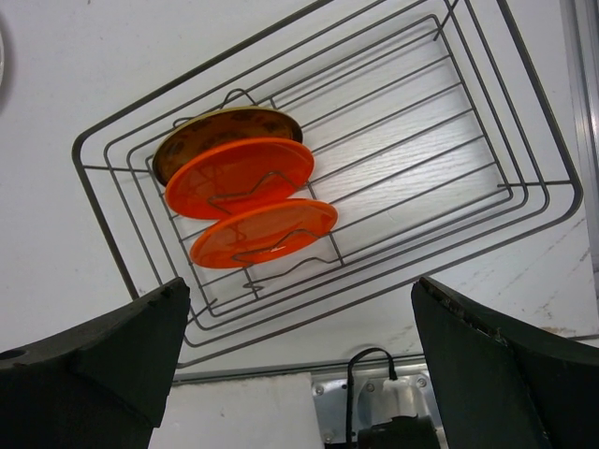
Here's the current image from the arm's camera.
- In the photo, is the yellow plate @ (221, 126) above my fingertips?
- Yes.
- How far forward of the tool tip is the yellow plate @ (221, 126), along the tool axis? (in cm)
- 20.8 centimeters.
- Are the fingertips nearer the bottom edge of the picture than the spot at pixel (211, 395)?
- No.
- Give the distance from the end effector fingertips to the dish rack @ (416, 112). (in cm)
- 32.2 centimeters.
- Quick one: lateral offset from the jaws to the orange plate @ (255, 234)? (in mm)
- 42 millimeters to the left.
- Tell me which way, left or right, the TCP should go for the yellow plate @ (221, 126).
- Left.
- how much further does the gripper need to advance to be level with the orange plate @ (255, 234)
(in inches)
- 5.5 inches.
